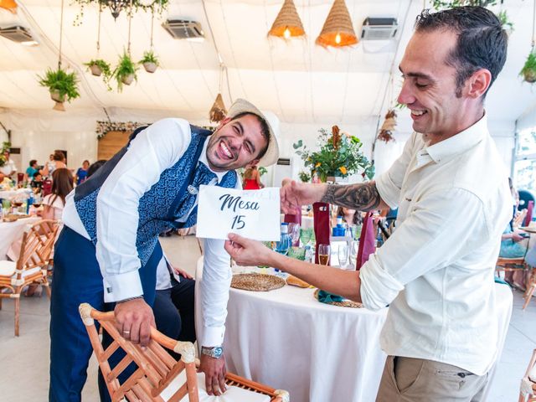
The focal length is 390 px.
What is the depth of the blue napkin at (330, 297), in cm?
180.3
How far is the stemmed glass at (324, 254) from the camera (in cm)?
214.5
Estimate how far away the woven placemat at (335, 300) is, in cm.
177.0
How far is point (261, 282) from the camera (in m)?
2.069
